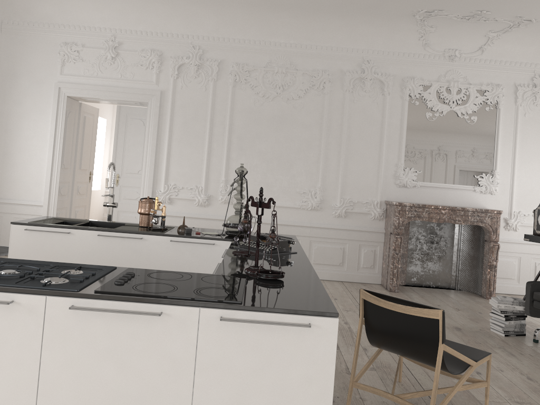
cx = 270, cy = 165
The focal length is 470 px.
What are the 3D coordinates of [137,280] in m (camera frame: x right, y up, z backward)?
(-0.62, -0.54, -2.20)

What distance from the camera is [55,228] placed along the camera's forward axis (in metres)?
3.94

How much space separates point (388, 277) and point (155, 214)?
12.2ft

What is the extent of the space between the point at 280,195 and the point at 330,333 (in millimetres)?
4987

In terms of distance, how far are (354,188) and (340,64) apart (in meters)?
1.86

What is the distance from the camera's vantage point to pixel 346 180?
6.93 meters

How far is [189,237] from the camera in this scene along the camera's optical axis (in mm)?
3957

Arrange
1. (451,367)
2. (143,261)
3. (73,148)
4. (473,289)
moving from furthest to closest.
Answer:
1. (73,148)
2. (473,289)
3. (143,261)
4. (451,367)

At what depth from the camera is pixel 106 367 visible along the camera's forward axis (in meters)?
1.91

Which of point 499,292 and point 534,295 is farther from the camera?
point 499,292

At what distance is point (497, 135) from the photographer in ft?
22.8

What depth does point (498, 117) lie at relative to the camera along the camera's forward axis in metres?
6.97

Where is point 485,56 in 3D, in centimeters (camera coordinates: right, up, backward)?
(323, 162, -698)

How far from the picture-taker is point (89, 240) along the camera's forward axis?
3.94 metres

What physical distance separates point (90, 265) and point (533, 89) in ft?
22.5

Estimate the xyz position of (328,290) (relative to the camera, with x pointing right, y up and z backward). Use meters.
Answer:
(0.78, -1.67, -6.24)

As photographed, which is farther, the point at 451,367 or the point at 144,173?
the point at 144,173

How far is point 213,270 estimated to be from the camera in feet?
13.0

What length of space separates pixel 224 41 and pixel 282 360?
18.8ft

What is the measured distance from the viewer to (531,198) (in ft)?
22.8

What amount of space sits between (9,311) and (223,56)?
5523mm

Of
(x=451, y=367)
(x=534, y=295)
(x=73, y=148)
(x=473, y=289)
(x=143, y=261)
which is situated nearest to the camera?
(x=451, y=367)
